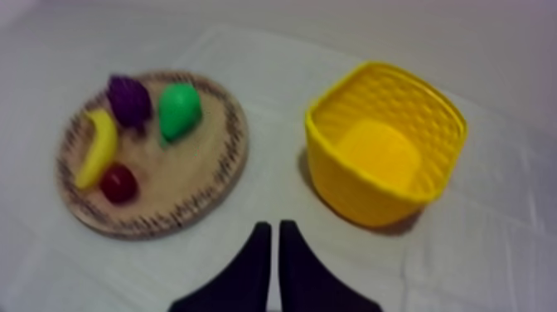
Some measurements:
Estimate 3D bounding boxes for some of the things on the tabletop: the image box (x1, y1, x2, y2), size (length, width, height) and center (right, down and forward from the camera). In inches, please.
- yellow plastic basket: [306, 63, 467, 227]; [8.8, 7.3, 4.3]; [5.7, -0.6, 16.5] in

